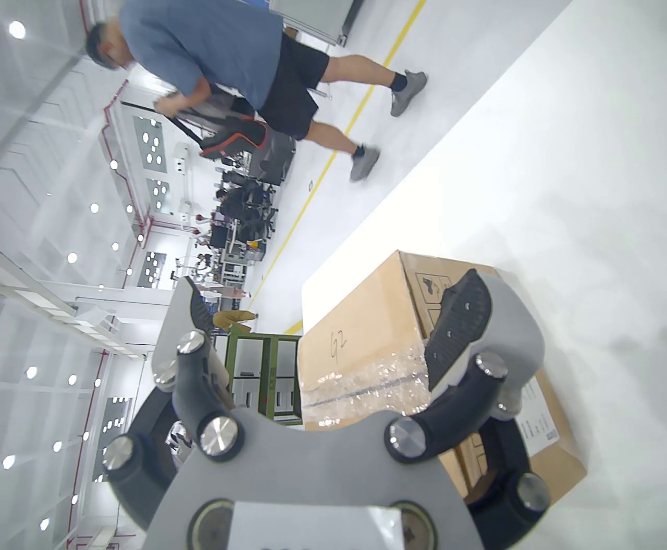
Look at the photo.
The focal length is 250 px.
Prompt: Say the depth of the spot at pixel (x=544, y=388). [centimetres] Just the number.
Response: 24.1

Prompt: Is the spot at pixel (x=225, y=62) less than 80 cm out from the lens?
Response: No

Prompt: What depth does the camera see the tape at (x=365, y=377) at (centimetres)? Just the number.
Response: 27.3

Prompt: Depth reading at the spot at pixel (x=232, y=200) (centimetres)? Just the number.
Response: 427.9

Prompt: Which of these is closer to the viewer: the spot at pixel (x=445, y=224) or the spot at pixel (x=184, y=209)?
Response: spot at pixel (x=445, y=224)

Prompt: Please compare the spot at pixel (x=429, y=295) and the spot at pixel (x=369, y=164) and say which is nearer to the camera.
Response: spot at pixel (x=429, y=295)

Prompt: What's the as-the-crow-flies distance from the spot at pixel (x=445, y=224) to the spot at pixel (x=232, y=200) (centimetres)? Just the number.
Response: 440.5

